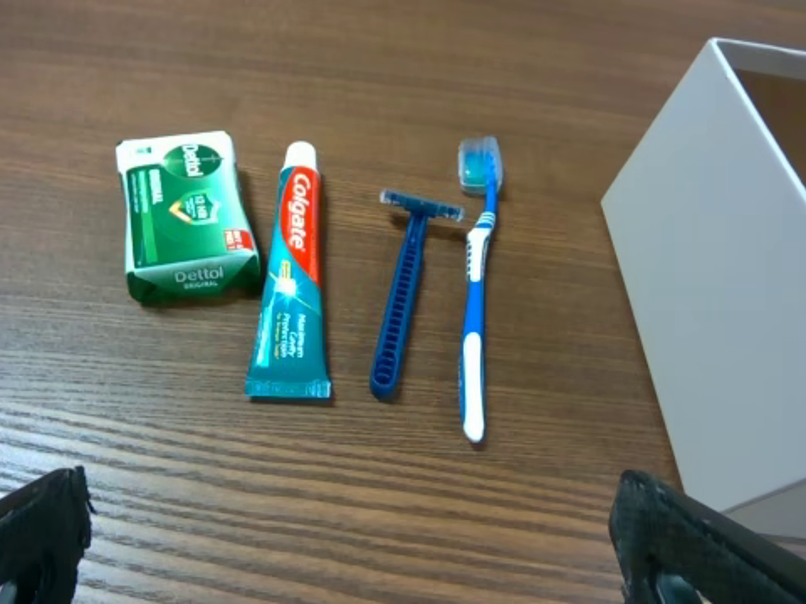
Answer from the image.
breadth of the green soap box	5.1 cm
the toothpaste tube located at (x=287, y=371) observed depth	22.5 cm
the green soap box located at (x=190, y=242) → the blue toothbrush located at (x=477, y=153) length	17.8 cm
